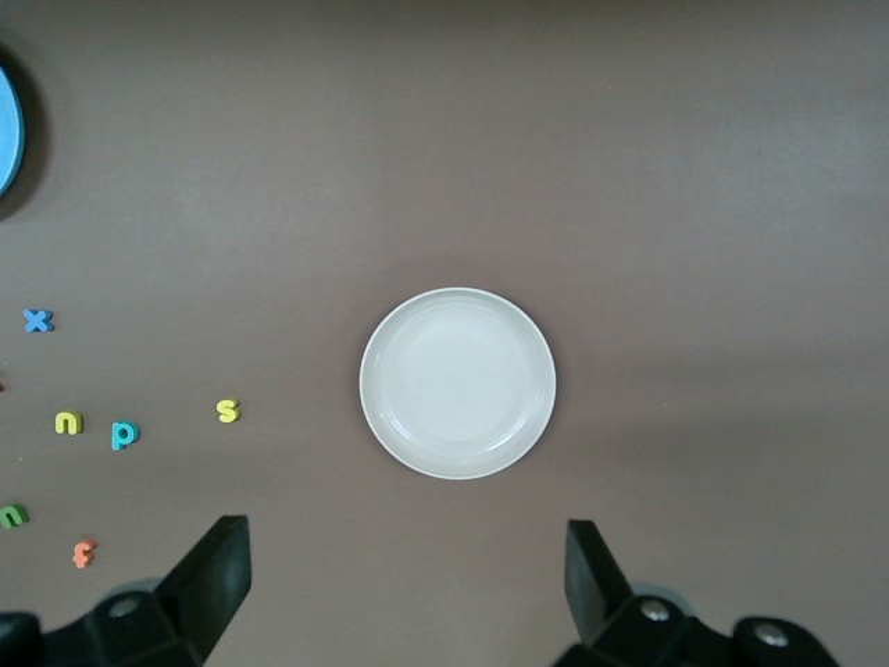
how wide would u say the beige plate seen at [459, 384] is
Give it in centimetres.
Answer: 19.8 cm
